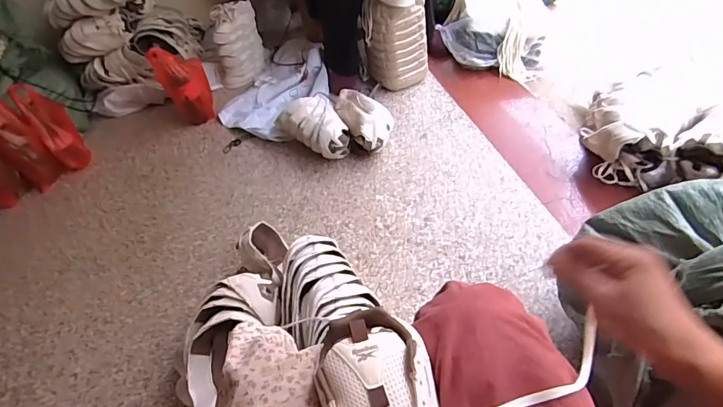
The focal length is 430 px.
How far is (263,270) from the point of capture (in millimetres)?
934

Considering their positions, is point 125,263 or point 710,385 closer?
point 710,385

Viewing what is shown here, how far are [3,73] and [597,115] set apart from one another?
1.863 meters

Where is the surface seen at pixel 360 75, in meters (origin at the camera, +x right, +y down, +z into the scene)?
(-0.003, -0.471, 1.580)

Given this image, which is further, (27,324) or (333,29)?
(333,29)

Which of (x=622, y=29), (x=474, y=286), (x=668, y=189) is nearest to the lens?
(x=474, y=286)

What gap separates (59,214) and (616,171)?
5.200 ft

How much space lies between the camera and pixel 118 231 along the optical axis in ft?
4.053

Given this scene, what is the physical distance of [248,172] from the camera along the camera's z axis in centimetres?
131.7

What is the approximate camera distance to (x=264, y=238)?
1045 millimetres

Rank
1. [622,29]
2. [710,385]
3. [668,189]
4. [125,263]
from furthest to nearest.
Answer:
[622,29] → [125,263] → [668,189] → [710,385]

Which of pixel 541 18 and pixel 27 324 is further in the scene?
pixel 541 18

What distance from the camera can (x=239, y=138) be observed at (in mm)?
1435

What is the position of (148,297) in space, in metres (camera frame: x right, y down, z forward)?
(-0.526, 0.231, 1.061)

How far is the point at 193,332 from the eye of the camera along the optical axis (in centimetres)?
84.8

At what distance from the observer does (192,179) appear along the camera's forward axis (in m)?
1.350

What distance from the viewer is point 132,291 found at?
1.081 metres

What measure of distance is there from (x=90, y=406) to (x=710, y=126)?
157.4cm

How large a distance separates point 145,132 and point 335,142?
82.0cm

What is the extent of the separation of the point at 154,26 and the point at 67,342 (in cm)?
120.7

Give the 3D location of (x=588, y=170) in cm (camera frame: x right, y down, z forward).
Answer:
(57.8, -8.4, 109.1)

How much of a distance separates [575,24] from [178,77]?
1.364 metres

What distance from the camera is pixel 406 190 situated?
45.41 inches
